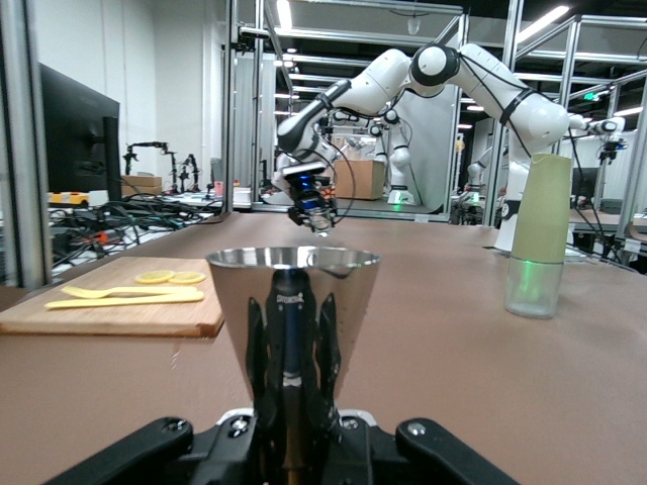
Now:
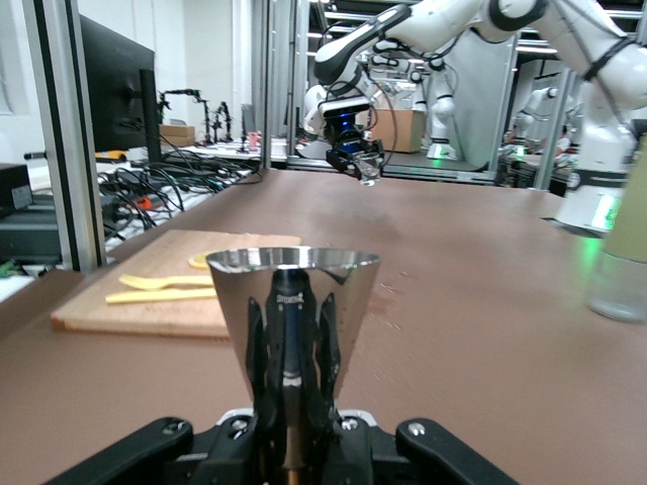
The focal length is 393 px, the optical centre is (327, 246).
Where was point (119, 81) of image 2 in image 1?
[82, 126]
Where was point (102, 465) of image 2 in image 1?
on the gripper
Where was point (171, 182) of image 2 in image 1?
[130, 220]
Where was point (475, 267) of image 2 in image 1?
[410, 283]
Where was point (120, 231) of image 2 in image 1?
[71, 259]
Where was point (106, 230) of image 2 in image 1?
[56, 256]
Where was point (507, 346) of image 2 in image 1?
[424, 337]
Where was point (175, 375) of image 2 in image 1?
[105, 364]
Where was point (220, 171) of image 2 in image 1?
[182, 213]
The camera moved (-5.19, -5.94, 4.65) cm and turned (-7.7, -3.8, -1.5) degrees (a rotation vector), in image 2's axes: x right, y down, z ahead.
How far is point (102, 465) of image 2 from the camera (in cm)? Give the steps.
Same point in image 1: it moves with the camera, so can't triangulate
Estimated depth ≈ 9.7 cm
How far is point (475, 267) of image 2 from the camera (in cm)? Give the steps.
Same point in image 1: (410, 283)
Lens distortion: small
Corrected for the turn = (410, 283) rotated by (7.7, 3.8, 1.5) degrees = (437, 233)
Disparity in x = 437 - 475 = -38 px
Pixels from centre = 437 - 327 = 110 px
Depth = (focal length × move right - pixels from centre × move ahead) / disparity = (393 × (-5.19) - 110 × 4.65) / (-38) = (-2039.67 - 511.5) / (-38) = -2551.17 / (-38) = 67.1 cm
